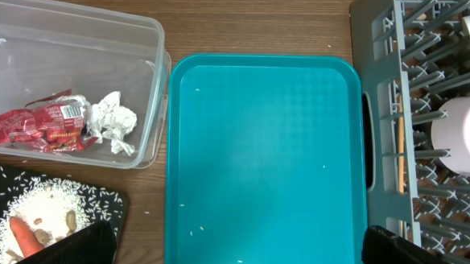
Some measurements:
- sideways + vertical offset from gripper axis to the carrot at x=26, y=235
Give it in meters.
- 0.301 m left, 0.205 m down
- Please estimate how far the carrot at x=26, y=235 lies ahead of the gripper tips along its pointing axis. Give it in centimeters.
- 19.9 cm
